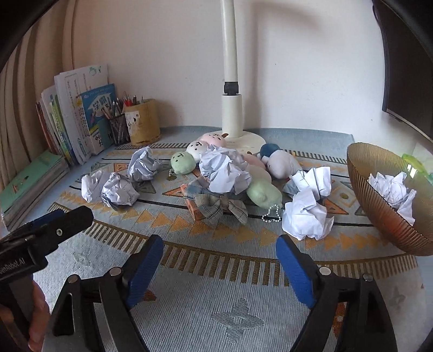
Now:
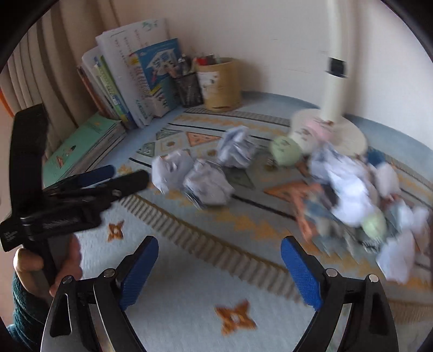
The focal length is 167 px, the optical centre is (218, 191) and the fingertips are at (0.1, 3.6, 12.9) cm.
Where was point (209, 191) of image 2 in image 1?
[117, 194]
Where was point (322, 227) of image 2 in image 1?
[198, 201]
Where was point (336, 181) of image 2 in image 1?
[206, 164]
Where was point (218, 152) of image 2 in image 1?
[129, 169]
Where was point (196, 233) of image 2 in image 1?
[109, 228]
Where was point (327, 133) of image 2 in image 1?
[216, 141]
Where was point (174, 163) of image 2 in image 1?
[97, 178]
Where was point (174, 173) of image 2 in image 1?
[96, 185]
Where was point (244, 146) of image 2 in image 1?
[148, 162]
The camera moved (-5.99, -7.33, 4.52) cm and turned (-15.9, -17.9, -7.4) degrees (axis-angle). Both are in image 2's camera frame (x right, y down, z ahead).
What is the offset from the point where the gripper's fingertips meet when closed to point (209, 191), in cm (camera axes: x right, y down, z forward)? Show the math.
Match in image 1: (117, 194)
Lens distortion: significant, but it mostly cancels in the depth
Corrected for the turn = (117, 194) rotated by (15.9, 17.9, 7.4) degrees = (179, 140)
Shift in y = 140 - 191 = -51 px
Pixels from centre = 140 - 191 = -51 px
Depth = (focal length * move down - pixels from centre * move ahead) / shift = (167 * (-7.33) - (-51) * 4.52) / (-51) = (-1224.11 - (-230.52)) / (-51) = -993.59 / (-51) = 19.5 cm
Right of the camera = (x - centre x) * depth / focal length = (209 - 218) * 19.5 / 167 = -1.1 cm
Down from the camera = (y - centre y) * depth / focal length = (191 - 191) * 19.5 / 167 = 0.0 cm
From the fingertips = (right, down, depth) - fingertips = (-1.1, 0.0, 19.5) - (0.1, 3.6, 12.9) = (-1.2, -3.6, 6.6) cm
Between the fingers? no
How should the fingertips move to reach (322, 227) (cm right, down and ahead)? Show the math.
Match in image 1: (198, 201)
Lens distortion: too large to triangulate
Depth by eye ~ 13.1 cm
Right of the camera ~ 9.6 cm
Down from the camera ~ 3.4 cm
From the fingertips = (right, down, depth) - fingertips = (9.6, 3.4, 13.1) - (0.1, 3.6, 12.9) = (9.5, -0.2, 0.2) cm
Between the fingers? no
